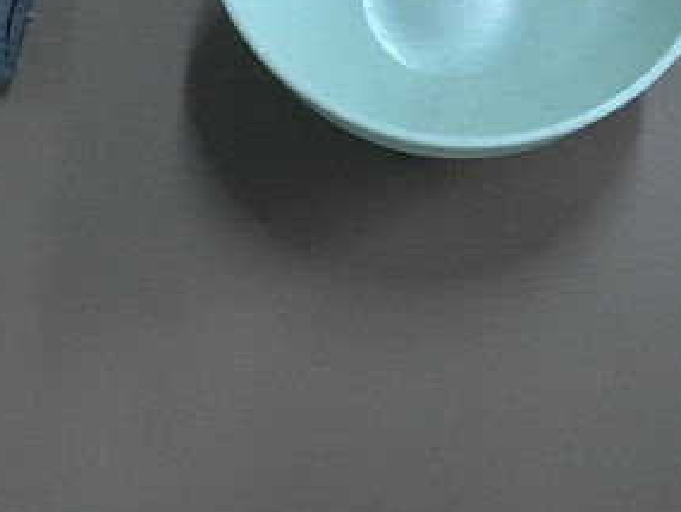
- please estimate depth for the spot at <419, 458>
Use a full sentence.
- The spot at <419, 458> has a depth from the camera of 0.309 m.
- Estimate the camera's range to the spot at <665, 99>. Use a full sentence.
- The z-distance from the camera to the spot at <665, 99> is 0.328 m.
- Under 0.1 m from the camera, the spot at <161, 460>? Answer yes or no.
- No
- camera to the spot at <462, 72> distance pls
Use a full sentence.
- The estimated depth of the spot at <462, 72> from the camera is 0.326 m.
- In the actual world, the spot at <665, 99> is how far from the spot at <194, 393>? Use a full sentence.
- In the real scene, the spot at <665, 99> and the spot at <194, 393> are separated by 0.163 m, point to point.
